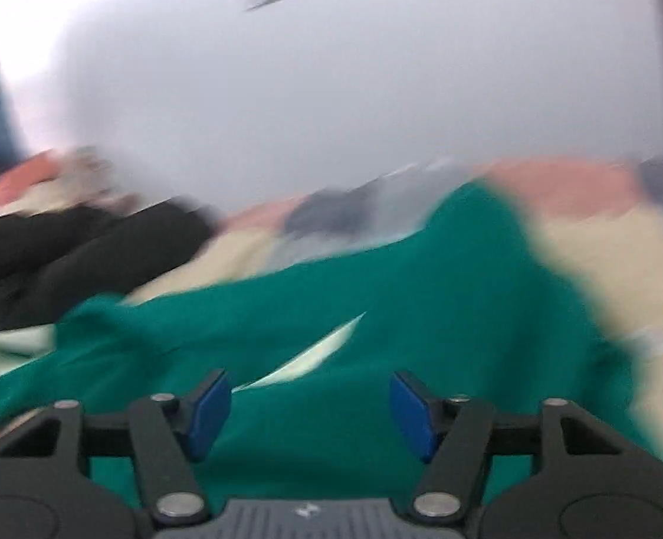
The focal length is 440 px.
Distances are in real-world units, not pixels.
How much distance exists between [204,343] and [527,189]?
44.7 centimetres

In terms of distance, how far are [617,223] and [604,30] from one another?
4.397 feet

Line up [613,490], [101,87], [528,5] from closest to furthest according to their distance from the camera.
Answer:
[613,490], [528,5], [101,87]

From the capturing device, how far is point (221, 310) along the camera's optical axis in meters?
0.41

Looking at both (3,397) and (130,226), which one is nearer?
(3,397)

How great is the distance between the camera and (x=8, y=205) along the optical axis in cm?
159.3

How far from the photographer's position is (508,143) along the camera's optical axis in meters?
1.53

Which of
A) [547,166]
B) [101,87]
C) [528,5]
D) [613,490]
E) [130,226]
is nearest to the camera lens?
[613,490]

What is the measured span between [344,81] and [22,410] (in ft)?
5.04

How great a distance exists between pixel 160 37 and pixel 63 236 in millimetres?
1259

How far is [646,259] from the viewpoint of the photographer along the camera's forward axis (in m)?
0.35

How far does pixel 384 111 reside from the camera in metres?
1.60

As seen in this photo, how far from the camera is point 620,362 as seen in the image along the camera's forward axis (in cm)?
25.6

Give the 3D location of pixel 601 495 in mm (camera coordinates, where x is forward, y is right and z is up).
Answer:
(52, 42, -34)

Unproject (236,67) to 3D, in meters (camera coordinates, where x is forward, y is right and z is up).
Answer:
(1.649, -0.384, 0.836)

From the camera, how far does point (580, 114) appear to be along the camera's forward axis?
1399 mm

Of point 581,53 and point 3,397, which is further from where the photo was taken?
point 581,53

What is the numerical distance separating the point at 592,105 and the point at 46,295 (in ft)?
5.80

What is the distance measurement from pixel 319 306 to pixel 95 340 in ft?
0.85

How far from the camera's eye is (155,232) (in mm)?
727

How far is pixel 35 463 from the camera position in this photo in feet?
0.18

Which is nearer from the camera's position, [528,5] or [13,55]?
[528,5]

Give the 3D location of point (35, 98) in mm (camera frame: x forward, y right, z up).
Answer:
(1929, -1645, 978)
